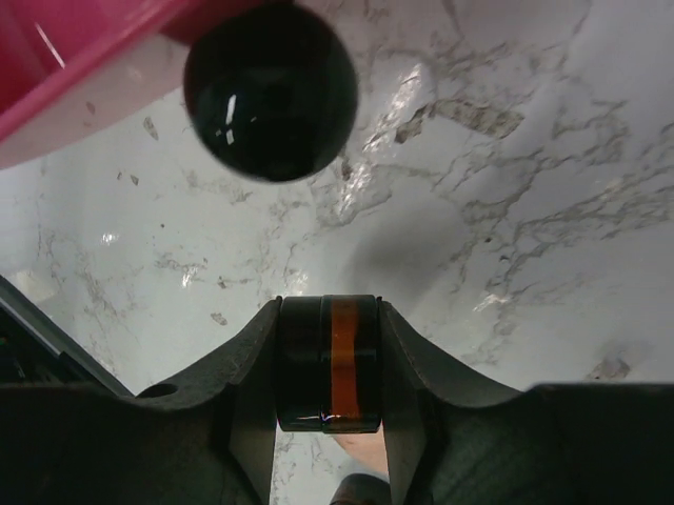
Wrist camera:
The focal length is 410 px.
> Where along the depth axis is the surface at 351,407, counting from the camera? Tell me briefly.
0.119 m or so.
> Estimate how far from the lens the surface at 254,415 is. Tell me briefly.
Looks like 0.089 m.
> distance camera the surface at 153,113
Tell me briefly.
Approximately 0.190 m.
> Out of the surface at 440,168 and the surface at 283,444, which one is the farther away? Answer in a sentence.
My answer is the surface at 283,444.
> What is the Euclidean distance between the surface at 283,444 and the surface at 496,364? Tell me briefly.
Looks like 0.150 m.
